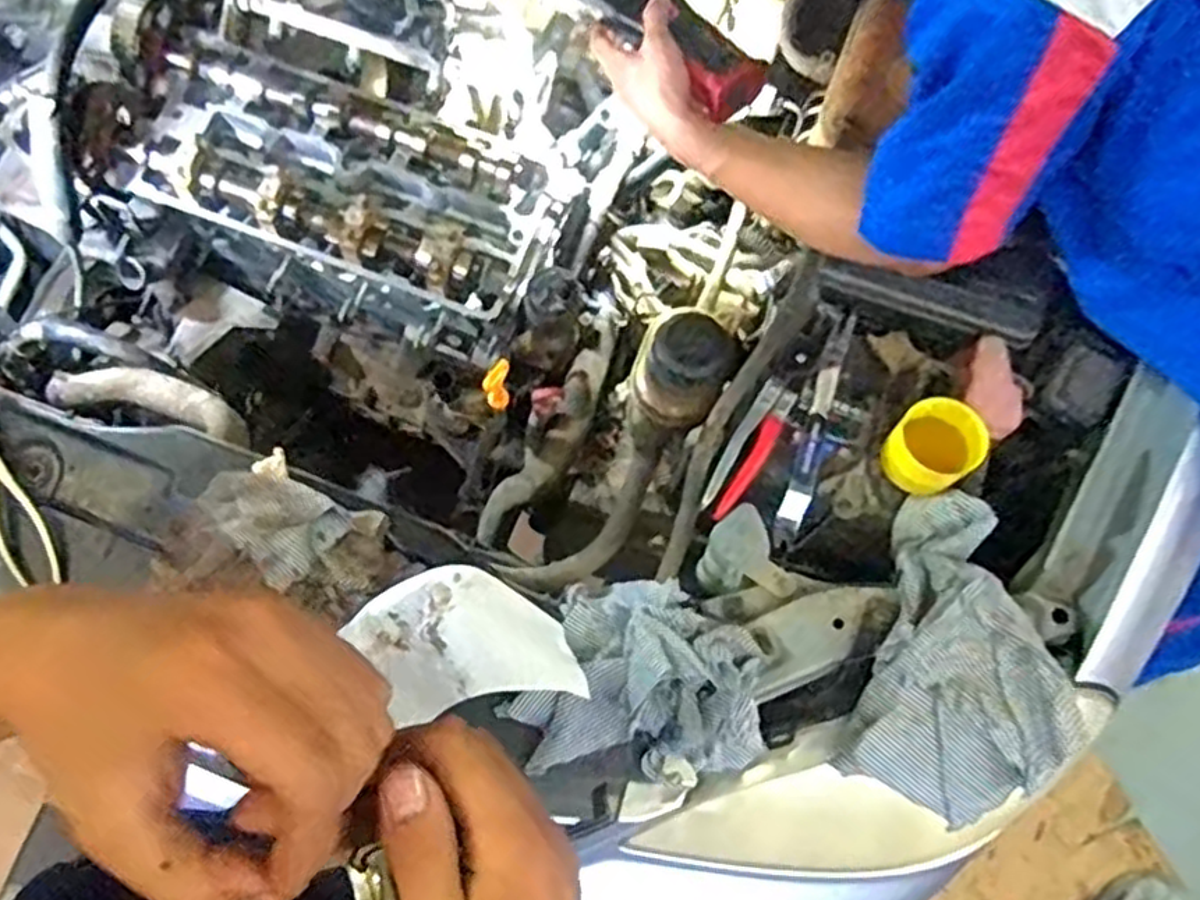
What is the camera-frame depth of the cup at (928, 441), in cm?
74.1
